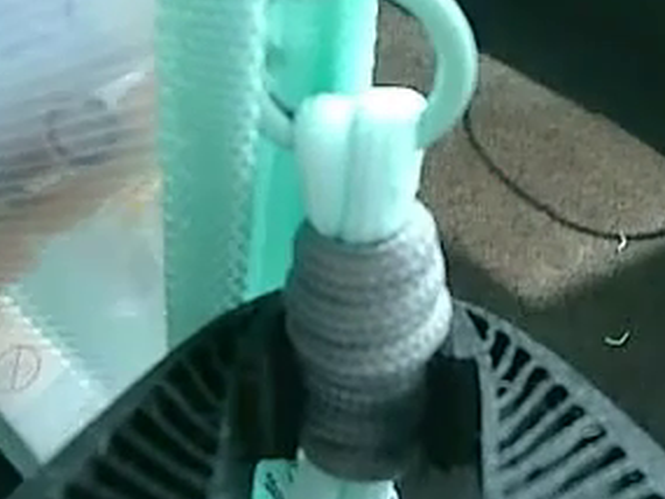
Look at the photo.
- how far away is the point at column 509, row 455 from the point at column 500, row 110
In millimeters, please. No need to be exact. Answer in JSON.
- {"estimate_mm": 285}
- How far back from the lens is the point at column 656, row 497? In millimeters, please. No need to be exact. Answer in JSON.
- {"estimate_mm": 96}
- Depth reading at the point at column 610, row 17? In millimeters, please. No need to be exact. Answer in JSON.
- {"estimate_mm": 424}
